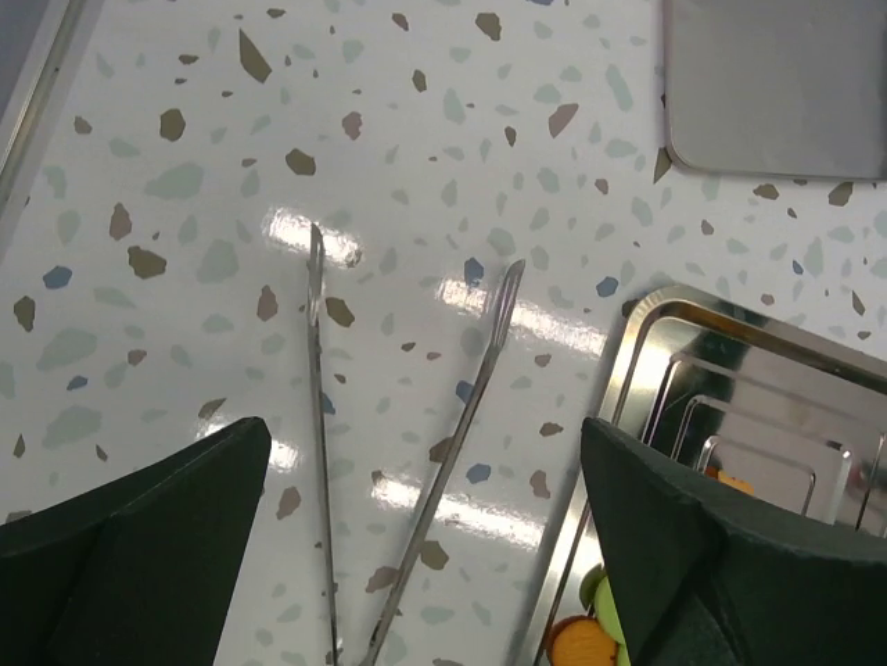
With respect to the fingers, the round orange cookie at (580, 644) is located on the right.
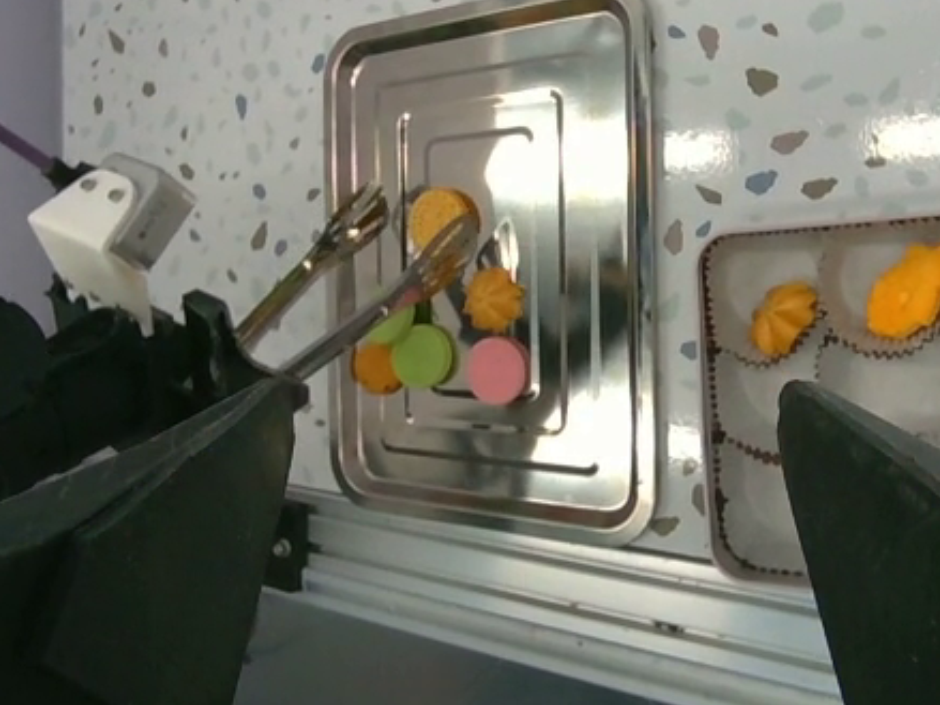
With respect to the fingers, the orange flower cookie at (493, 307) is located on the left.
